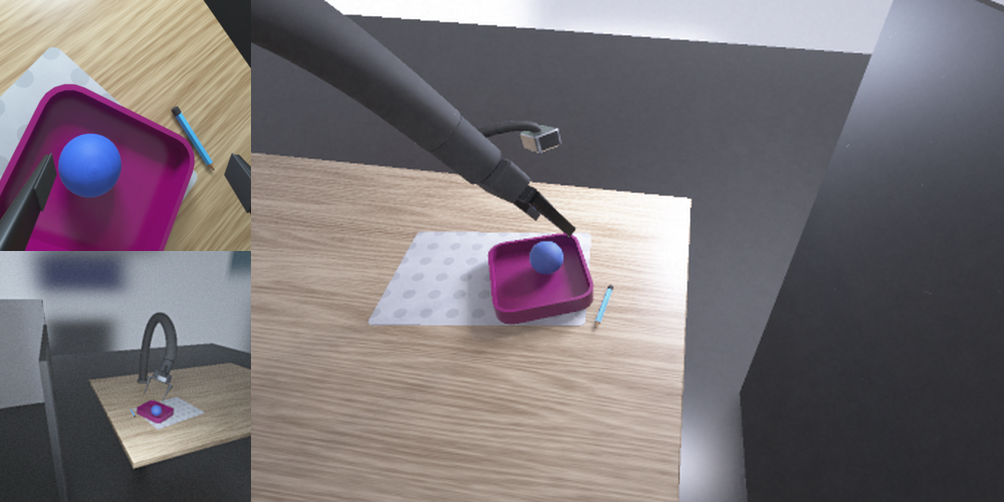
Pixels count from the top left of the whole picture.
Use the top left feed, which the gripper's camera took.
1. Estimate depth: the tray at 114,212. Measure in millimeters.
It's roughly 217 millimeters from the lens.
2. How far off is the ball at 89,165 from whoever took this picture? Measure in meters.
Close to 0.156 meters.
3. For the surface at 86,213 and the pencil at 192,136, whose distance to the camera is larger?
My answer is the pencil at 192,136.
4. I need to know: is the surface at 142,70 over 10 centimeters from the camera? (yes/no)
Yes.
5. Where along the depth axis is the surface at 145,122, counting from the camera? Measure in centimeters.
Somewhere near 20.4 centimeters.
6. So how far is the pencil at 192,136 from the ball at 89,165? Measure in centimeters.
About 13.8 centimeters.
